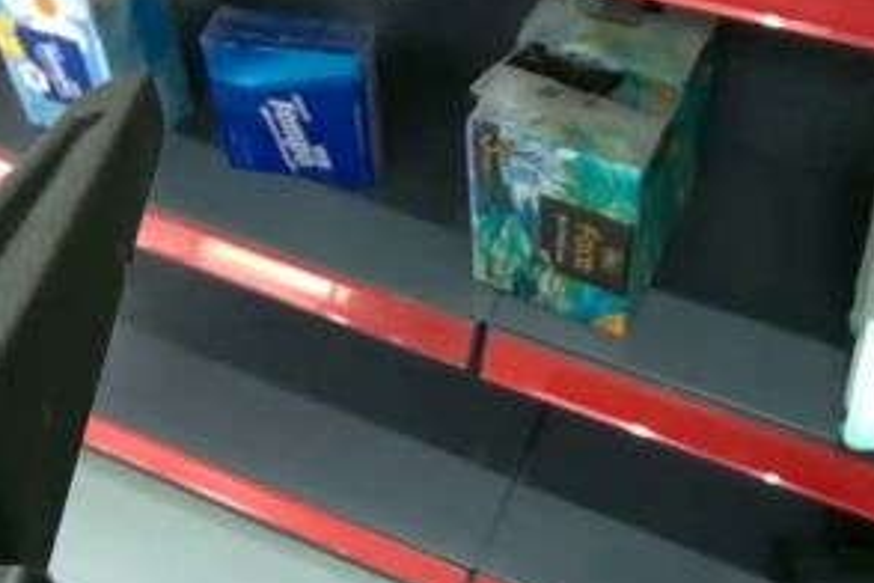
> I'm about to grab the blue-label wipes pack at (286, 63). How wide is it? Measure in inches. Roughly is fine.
Close to 5 in.
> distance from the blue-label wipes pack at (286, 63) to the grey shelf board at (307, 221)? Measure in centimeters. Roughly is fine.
Approximately 14 cm.
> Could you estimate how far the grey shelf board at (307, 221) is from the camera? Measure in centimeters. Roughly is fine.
Looks like 85 cm.
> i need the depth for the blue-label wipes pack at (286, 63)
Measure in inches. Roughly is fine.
About 31 in from the camera.
